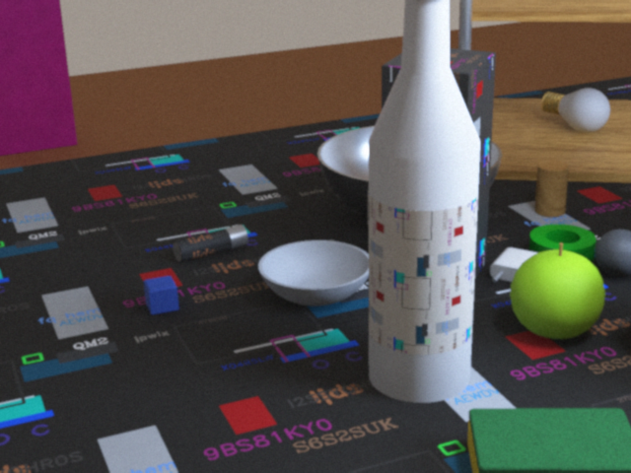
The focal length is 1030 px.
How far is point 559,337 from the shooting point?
2.662 ft

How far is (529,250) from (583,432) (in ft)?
1.075

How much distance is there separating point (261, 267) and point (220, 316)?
0.185ft

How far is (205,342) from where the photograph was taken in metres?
0.835

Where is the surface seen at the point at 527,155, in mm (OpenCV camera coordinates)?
(246, -94, 1199)

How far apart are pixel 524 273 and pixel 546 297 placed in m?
0.029

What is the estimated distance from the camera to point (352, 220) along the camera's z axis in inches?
41.73

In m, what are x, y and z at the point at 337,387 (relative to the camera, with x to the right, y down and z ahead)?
(0.016, 0.112, 0.768)

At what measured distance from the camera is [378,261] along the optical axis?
0.722 metres

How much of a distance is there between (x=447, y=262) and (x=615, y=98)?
0.829 m

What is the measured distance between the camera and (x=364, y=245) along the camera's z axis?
1001 millimetres

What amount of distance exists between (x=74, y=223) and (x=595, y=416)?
0.598 meters

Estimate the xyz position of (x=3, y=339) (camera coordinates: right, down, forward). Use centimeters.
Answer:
(-25.6, 8.4, 84.8)

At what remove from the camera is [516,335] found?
0.834m

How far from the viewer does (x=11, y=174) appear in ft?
3.962

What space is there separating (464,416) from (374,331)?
3.46 inches

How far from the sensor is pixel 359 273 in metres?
0.911

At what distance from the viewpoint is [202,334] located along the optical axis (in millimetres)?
847
